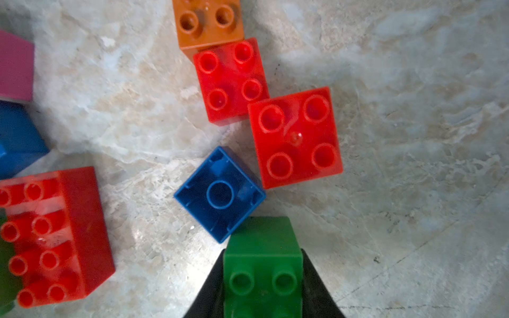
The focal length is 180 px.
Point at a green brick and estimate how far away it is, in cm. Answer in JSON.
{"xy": [262, 266], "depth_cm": 6.9}
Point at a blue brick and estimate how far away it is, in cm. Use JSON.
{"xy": [221, 193], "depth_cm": 8.9}
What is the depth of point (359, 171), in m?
0.11
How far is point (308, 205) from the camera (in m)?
0.11
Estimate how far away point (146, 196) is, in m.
0.10
